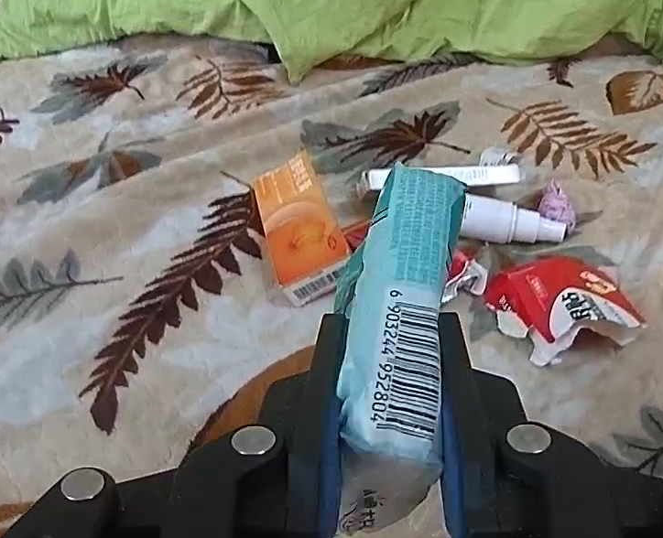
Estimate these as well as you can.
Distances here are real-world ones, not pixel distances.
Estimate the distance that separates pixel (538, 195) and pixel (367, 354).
37 centimetres
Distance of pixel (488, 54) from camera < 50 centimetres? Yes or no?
no
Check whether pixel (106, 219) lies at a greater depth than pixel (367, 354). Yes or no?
yes
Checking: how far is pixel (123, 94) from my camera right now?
57 centimetres
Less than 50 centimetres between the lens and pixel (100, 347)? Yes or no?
yes
